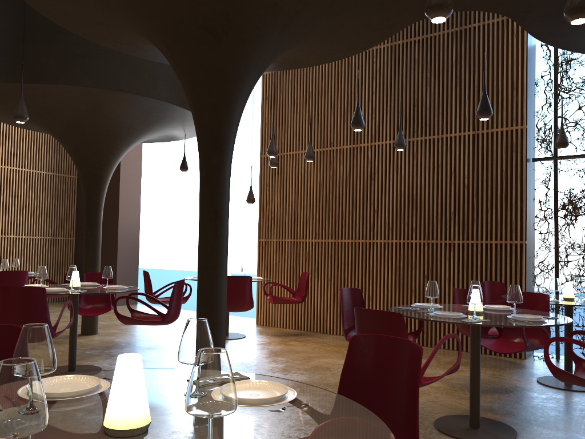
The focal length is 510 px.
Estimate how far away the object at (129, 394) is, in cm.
159.0
